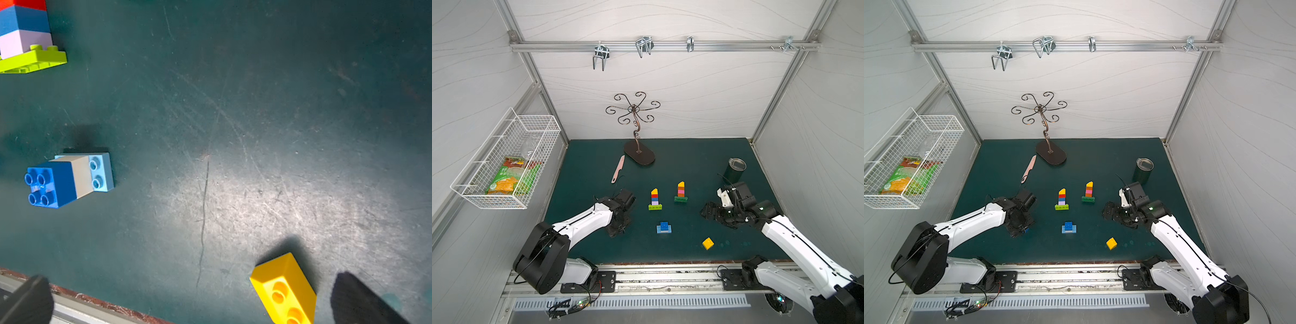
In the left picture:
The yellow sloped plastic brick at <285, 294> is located 4.3 inches from the end effector's fingertips.
